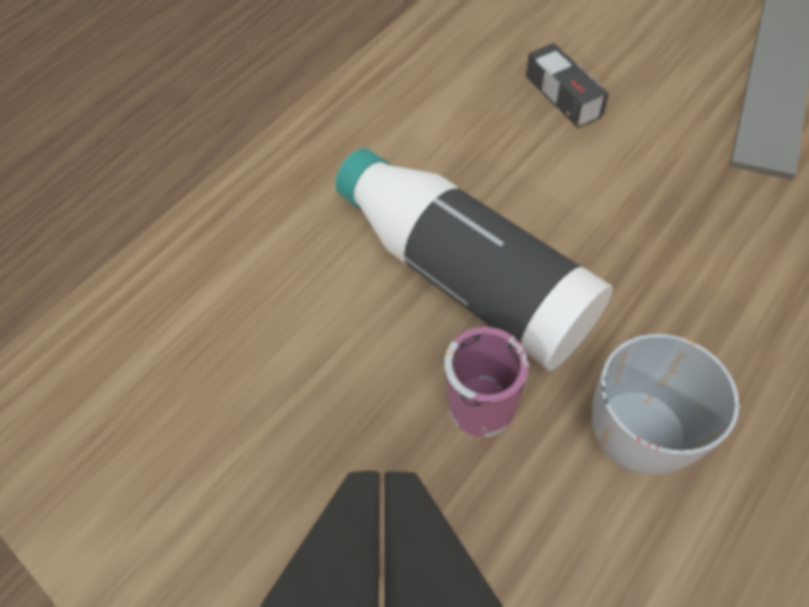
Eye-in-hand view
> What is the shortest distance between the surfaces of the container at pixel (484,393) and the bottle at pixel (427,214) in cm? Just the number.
1
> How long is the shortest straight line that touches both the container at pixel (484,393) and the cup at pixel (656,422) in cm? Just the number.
3
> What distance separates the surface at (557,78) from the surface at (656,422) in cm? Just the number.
21
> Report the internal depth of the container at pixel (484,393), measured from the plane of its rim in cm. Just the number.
4
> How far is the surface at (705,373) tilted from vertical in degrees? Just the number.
2
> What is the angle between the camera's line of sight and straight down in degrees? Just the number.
32
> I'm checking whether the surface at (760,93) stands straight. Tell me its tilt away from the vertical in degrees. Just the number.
90
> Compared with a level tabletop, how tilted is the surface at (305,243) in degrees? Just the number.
0
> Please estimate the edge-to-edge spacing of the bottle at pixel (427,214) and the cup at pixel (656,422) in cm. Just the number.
2
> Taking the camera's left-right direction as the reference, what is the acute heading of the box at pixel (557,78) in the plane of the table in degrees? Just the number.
62
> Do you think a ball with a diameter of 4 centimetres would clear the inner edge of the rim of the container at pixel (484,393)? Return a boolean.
False
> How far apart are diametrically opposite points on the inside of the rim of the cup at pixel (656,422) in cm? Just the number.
5
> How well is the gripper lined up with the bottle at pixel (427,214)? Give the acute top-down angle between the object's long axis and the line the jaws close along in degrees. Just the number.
45
